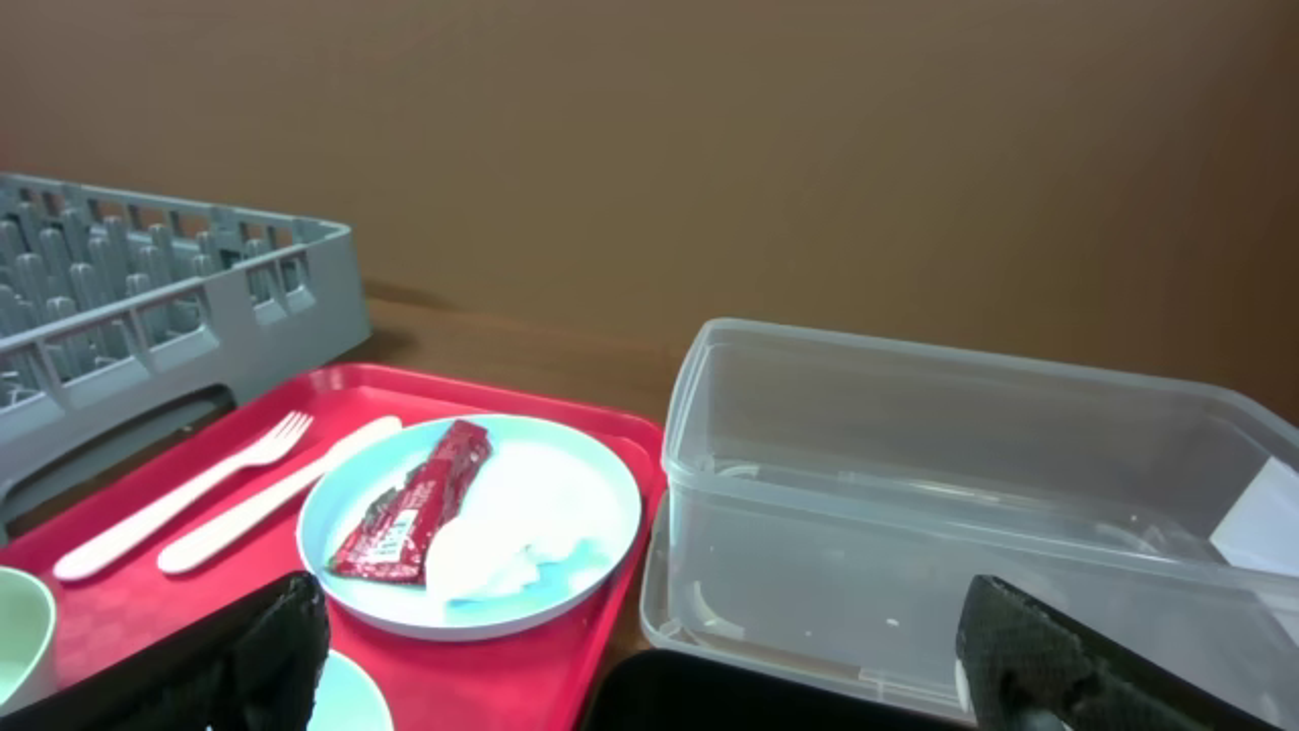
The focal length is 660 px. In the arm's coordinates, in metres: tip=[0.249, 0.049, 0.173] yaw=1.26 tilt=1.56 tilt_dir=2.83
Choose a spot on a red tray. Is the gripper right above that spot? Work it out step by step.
Red tray: pixel (502, 683)
Spot straight below the gripper: below the image
Gap right in the image: about -0.049 m
Gap up in the image: about 0.127 m
Image right, in the arm's axes = (cos(yaw), sin(yaw)) = (cos(1.26), sin(1.26)) = (0.306, 0.952)
Image up, in the arm's axes = (-sin(yaw), cos(yaw)) = (-0.952, 0.306)
Move = gap right * image right + gap up * image up = -0.049 * (0.306, 0.952) + 0.127 * (-0.952, 0.306) = (-0.136, -0.008) m
Goal = tip + move = (0.249, 0.049) + (-0.136, -0.008) = (0.113, 0.041) m
Length of the move = sqrt((-0.136)^2 + (-0.008)^2) = 0.136 m
Lined up (within 0.02 m)? 0.136 >= 0.02, so no
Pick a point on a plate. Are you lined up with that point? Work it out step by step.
Plate: pixel (542, 449)
Spot straight below the gripper: below the image
Gap right in the image: about -0.056 m
Gap up in the image: about 0.298 m
Image right, in the arm's axes = (cos(yaw), sin(yaw)) = (cos(1.26), sin(1.26)) = (0.306, 0.952)
Image up, in the arm's axes = (-sin(yaw), cos(yaw)) = (-0.952, 0.306)
Move = gap right * image right + gap up * image up = -0.056 * (0.306, 0.952) + 0.298 * (-0.952, 0.306) = (-0.301, 0.038) m
Goal = tip + move = (0.249, 0.049) + (-0.301, 0.038) = (-0.052, 0.087) m
Length of the move = sqrt((-0.301)^2 + 0.038^2) = 0.303 m
Lined up (within 0.02 m)? 0.303 >= 0.02, so no
